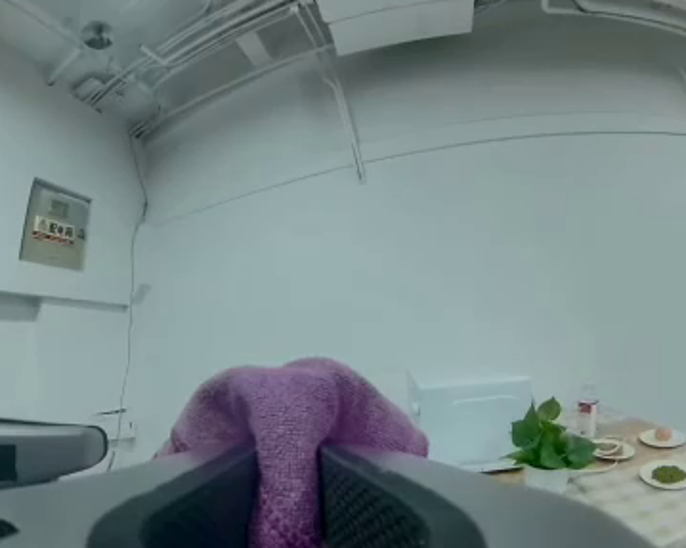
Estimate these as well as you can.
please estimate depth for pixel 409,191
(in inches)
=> 62.5 inches
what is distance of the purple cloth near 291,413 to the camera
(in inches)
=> 3.7 inches
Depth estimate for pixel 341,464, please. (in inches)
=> 3.3 inches
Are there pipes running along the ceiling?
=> Yes, there are pipes running along the ceiling.
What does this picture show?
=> A gripper holds a purple cloth in a white-walled room, with a leafy plant, a bottle and plates of food on a table to the right.
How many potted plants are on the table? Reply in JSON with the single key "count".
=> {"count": 1}
